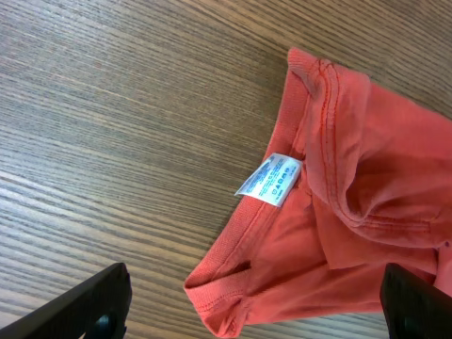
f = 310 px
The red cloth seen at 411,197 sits 15.2 cm from the gripper's fingertips.
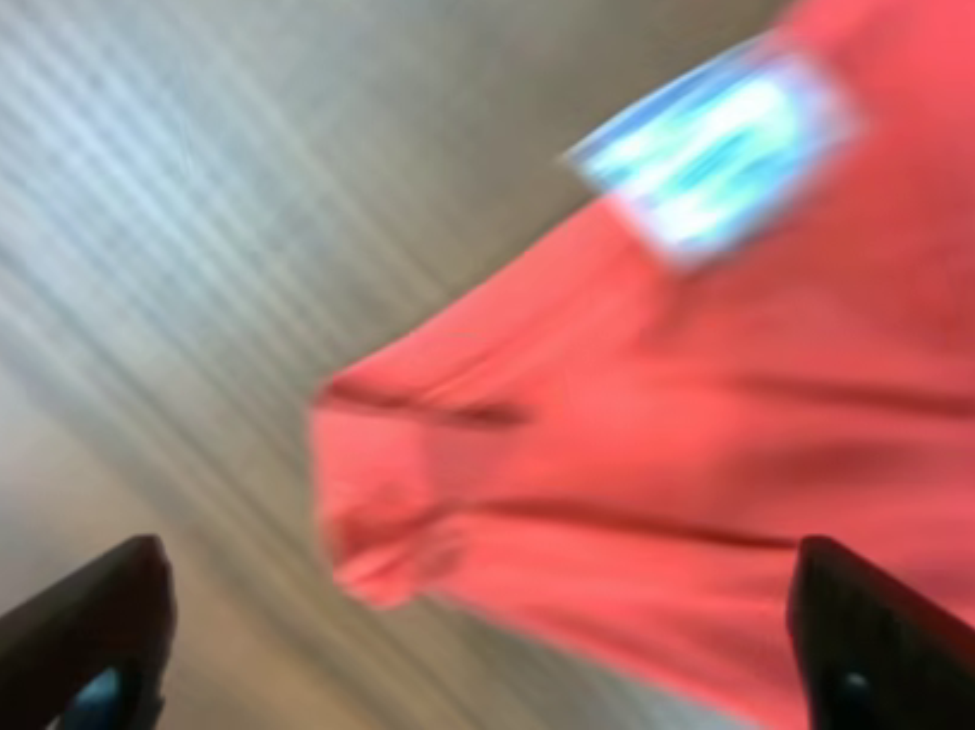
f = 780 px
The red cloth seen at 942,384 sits 11.1 cm from the gripper's fingertips.
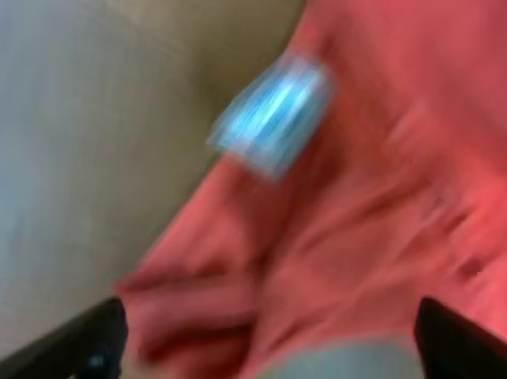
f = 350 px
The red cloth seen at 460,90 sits 12.4 cm from the gripper's fingertips.
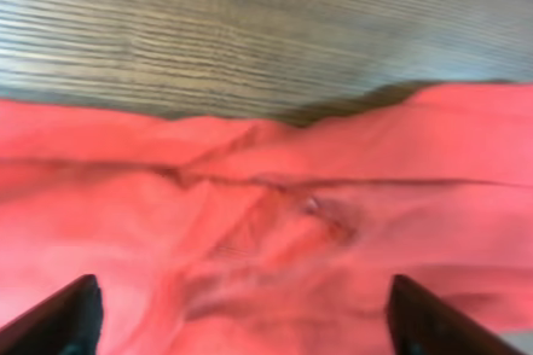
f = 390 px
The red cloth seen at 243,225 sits 10.0 cm from the gripper's fingertips.
